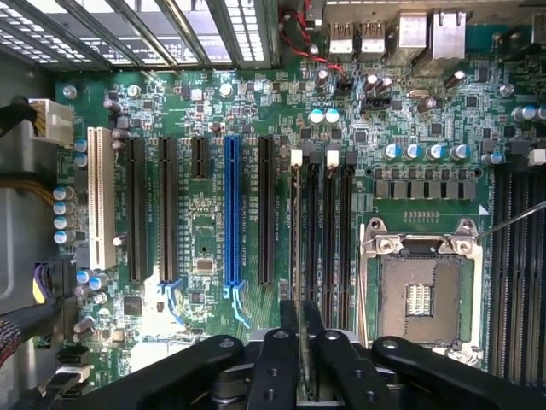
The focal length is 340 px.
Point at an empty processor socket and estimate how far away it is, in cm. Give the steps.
Location: (418, 299)
Edge pixels: (380, 298), (459, 300)
Size in pixels = sqrt((459 - 380)^2 + (300 - 298)^2) = 79 px
Real size: about 4.9 cm
Distance from the camera = focal length * real size / size in pixels = 340 * 4.9 / 79 = 21.1 cm
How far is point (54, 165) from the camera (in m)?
0.214
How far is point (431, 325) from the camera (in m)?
0.207
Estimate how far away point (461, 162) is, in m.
0.204
